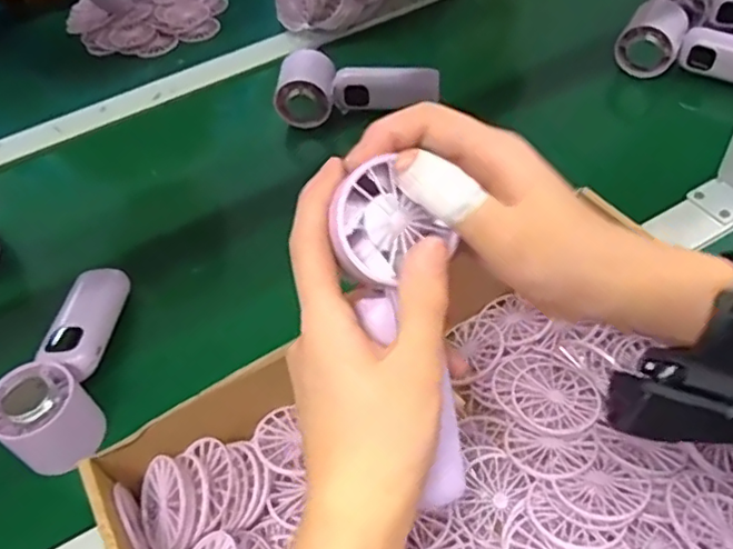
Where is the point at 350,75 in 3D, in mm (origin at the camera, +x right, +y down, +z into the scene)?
(-15, -188, 619)

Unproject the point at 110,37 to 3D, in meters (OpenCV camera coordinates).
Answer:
(-0.293, -0.272, 0.756)

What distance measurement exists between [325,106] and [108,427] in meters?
0.346

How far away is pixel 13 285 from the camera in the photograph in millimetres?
578

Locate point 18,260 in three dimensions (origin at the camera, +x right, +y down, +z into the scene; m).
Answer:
(-0.311, -0.012, 0.591)

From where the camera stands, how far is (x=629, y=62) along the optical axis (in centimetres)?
64.6

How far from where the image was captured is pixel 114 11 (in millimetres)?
773

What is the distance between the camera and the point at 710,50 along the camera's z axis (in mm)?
606

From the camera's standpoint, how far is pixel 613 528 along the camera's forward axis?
33.2 centimetres

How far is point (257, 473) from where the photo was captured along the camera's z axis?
0.377m

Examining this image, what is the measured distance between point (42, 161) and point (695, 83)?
2.373 ft

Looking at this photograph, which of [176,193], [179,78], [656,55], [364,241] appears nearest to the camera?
[364,241]

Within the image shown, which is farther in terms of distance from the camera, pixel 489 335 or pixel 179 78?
pixel 179 78

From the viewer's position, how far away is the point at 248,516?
0.367 metres

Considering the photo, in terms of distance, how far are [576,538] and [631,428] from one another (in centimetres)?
6.9

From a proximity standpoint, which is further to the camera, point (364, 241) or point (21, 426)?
point (21, 426)

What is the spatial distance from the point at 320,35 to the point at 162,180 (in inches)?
11.79

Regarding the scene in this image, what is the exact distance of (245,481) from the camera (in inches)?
14.70

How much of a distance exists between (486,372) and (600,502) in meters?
0.105

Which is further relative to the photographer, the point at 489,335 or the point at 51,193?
the point at 51,193

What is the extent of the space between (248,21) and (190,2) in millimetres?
185

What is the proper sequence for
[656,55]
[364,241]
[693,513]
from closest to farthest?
1. [364,241]
2. [693,513]
3. [656,55]

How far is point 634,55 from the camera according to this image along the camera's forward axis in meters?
0.637
